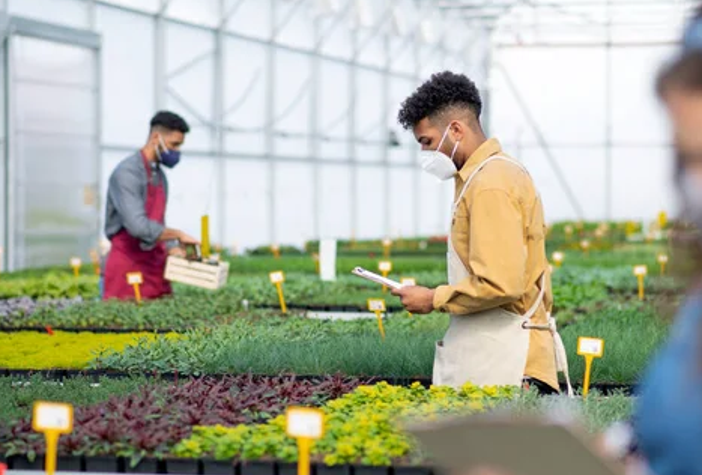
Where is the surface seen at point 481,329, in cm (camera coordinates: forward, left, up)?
(428, -42, -30)

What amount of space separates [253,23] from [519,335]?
51.7 ft

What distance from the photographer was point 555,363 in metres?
4.45

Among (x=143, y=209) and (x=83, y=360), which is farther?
(x=143, y=209)

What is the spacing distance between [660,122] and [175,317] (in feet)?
19.1

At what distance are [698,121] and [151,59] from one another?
1585 cm

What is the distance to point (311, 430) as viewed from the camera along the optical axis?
8.97 ft

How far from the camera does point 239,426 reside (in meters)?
3.70

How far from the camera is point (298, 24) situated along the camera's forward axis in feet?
69.5

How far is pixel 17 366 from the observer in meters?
5.53

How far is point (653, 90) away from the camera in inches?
57.2

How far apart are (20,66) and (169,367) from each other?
9.42 metres

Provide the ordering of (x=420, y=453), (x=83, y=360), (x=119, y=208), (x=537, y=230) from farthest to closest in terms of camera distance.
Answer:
(x=119, y=208)
(x=83, y=360)
(x=537, y=230)
(x=420, y=453)

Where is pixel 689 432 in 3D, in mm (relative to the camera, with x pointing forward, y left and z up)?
(1408, -360, -207)

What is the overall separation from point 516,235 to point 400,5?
2236 centimetres

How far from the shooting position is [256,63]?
19721 mm

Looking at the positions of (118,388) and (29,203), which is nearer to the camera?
(118,388)

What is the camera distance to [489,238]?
4001mm

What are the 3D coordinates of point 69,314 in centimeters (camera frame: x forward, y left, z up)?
(738, 155, -43)

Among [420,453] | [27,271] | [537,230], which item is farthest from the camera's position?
[27,271]

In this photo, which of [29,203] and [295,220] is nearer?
[29,203]

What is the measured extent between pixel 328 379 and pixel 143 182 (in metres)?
2.83

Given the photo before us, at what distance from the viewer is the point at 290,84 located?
69.0ft
